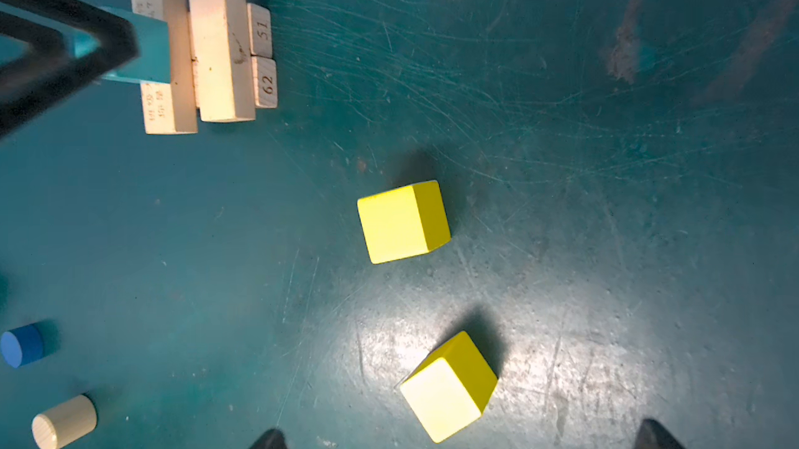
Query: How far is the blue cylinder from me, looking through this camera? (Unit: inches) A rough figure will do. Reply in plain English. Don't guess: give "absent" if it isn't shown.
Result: Along the camera's viewing axis, the blue cylinder is 14 inches out.
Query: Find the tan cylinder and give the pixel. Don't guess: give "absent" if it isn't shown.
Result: 64,422
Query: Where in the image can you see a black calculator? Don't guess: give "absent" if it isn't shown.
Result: absent
